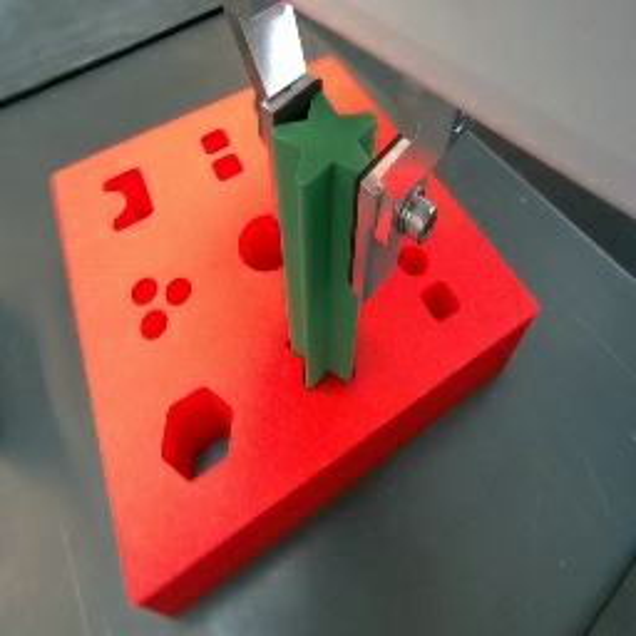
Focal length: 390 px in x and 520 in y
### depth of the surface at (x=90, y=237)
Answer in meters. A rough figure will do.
Looks like 0.24 meters.

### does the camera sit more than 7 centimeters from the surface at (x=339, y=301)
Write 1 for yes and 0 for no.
1

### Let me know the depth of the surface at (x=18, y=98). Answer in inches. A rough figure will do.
About 16 inches from the camera.

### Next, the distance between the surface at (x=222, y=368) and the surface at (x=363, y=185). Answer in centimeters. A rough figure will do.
About 12 centimeters, straight-line.

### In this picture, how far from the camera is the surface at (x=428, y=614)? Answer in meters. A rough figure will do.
Somewhere near 0.19 meters.

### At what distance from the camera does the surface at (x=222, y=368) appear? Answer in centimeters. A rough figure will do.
Looks like 20 centimeters.

